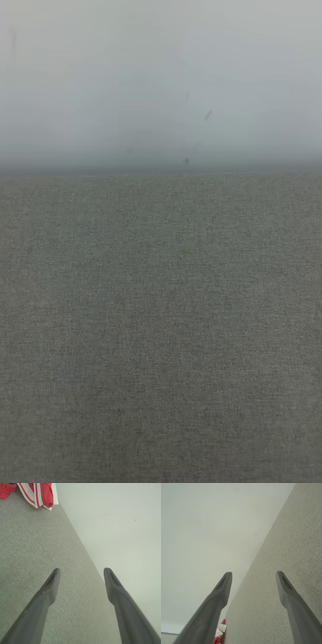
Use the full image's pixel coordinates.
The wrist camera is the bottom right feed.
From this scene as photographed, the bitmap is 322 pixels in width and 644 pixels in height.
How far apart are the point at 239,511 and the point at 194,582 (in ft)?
1.866

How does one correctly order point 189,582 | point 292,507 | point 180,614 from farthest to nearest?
point 180,614 > point 189,582 > point 292,507

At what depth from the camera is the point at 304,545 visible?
0.186 m

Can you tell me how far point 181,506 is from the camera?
560mm

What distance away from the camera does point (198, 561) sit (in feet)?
2.373

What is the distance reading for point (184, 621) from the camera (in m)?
1.079

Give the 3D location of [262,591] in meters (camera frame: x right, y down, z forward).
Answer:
(0.057, 0.076, 0.287)

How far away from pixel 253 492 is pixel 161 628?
1502mm

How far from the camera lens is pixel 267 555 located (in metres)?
0.329

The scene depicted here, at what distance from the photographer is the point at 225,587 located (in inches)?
3.76

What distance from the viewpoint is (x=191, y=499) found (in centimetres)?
54.1

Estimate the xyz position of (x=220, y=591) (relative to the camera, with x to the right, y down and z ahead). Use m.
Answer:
(-0.016, 0.022, 0.089)

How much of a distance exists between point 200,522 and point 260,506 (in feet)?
1.005

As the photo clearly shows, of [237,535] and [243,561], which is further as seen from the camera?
[243,561]

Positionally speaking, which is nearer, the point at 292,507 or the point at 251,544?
the point at 292,507

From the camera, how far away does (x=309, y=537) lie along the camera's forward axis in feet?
0.593

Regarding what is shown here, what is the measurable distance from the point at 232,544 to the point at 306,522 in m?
0.475
